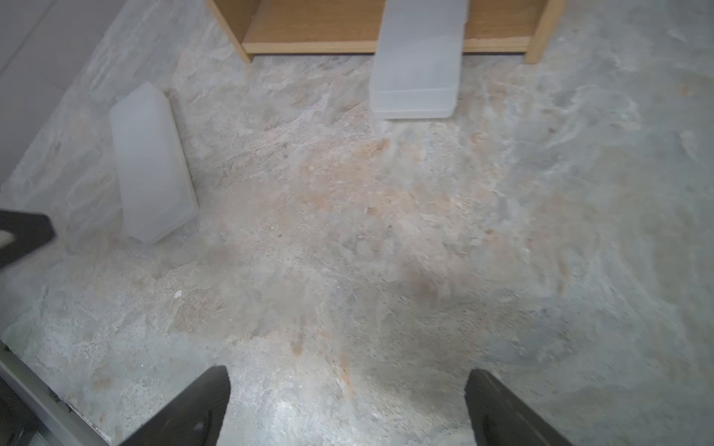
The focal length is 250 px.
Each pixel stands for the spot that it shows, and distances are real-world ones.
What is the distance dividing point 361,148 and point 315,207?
71mm

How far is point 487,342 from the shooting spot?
172 millimetres

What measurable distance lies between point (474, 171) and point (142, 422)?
0.353 meters

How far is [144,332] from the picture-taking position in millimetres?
249

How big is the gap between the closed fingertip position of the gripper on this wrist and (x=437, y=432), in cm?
11.7

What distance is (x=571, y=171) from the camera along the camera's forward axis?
190mm

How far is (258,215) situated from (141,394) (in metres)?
0.186

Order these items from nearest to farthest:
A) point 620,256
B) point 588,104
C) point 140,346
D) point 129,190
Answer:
point 620,256 < point 588,104 < point 140,346 < point 129,190

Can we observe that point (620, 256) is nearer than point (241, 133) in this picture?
Yes

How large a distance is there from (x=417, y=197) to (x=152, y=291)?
0.283 m

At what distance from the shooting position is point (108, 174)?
343mm

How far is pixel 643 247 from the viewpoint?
0.165 metres

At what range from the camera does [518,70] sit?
0.736 ft

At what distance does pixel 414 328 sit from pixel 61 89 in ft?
2.477

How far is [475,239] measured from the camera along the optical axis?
19.4 centimetres

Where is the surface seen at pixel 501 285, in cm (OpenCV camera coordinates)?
(11.0, 3.7, 18.0)

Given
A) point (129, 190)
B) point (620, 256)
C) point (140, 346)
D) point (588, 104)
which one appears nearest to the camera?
point (620, 256)

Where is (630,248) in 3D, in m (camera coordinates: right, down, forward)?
(0.188, 0.010, 0.167)

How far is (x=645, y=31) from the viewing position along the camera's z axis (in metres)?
0.205

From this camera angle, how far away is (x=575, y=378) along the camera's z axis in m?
0.155

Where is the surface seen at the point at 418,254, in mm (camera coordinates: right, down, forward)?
(57, 17, 201)

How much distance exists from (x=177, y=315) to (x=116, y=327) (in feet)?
0.257

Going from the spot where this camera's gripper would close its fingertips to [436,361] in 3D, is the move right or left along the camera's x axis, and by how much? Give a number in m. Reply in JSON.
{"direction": "right", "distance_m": 0.062}

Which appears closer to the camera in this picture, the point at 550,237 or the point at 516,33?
the point at 550,237

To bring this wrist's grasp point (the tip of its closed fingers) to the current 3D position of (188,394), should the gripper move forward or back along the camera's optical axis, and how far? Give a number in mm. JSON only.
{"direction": "back", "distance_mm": 20}

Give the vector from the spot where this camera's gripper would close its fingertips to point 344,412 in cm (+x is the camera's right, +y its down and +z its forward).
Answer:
(-0.4, 7.2, 8.7)

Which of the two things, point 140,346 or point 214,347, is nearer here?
point 214,347
